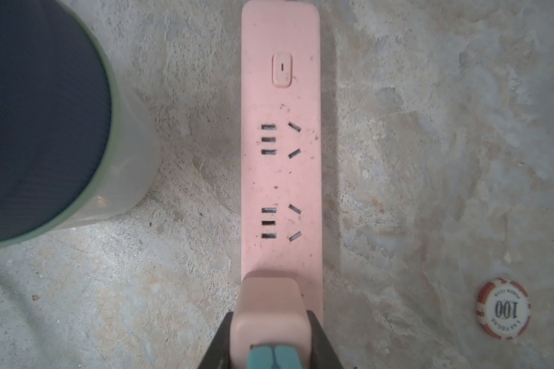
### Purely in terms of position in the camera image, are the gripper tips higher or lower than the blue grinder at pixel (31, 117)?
The gripper tips are lower in the camera image.

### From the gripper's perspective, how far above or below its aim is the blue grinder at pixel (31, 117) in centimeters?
Offset is 8.0 centimetres up.

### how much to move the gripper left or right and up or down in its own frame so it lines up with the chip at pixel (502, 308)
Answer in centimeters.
It's 17.1 centimetres to the right and 5.2 centimetres down in the gripper's frame.

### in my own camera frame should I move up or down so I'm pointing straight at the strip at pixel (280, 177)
Direction: up.

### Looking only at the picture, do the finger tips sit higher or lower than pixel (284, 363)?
The finger tips are higher in the picture.

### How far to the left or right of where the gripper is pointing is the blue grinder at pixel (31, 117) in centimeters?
Approximately 6.0 centimetres to the left.

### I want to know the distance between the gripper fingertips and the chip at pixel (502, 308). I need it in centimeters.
It measures 18.5 centimetres.

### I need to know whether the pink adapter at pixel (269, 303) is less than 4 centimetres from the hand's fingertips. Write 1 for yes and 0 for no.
1

